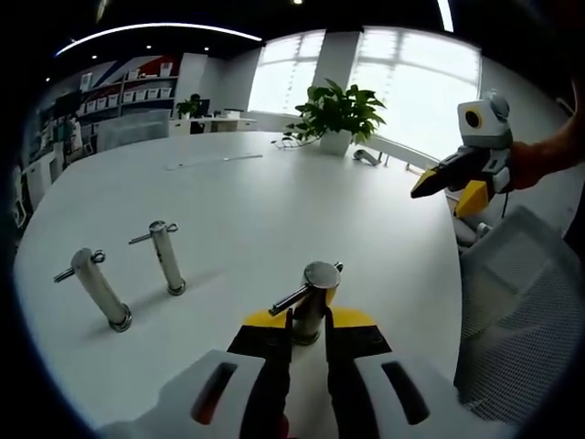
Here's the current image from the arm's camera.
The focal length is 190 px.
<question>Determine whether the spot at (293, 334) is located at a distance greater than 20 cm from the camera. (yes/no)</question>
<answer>No.</answer>
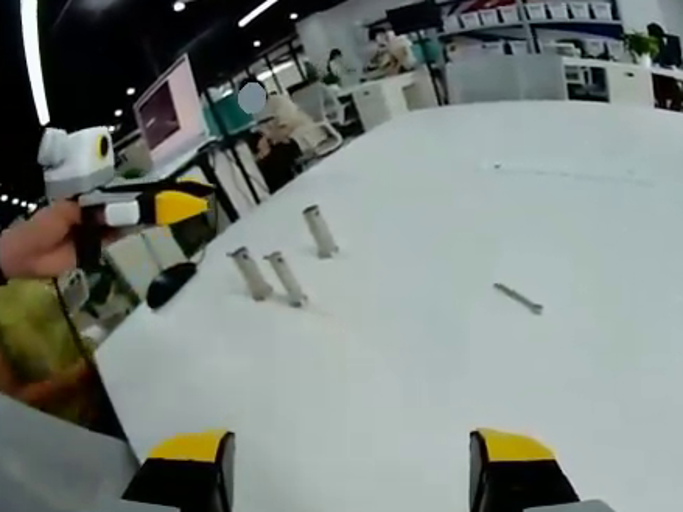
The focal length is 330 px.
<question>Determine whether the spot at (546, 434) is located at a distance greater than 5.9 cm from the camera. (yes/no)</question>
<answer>Yes.</answer>
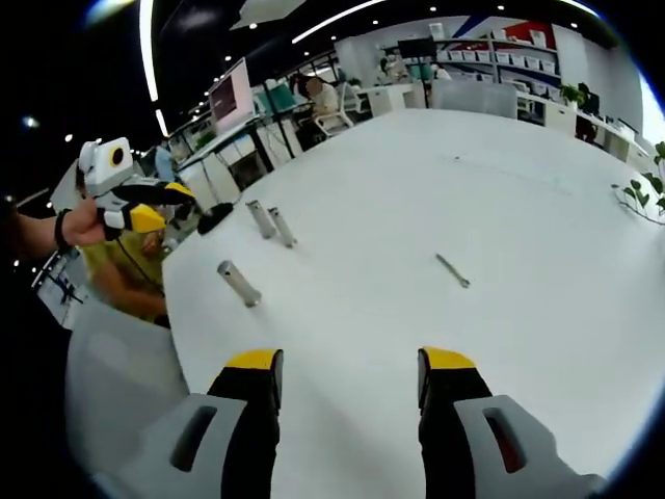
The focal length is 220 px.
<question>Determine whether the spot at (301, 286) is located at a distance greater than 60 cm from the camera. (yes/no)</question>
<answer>No.</answer>
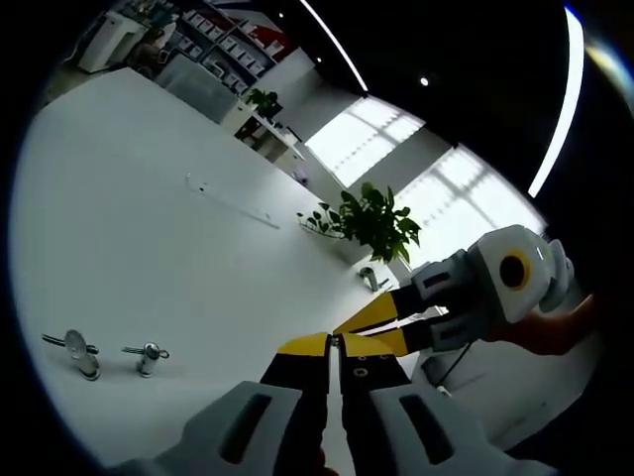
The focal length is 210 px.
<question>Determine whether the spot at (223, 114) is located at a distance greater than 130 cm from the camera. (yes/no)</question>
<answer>No.</answer>
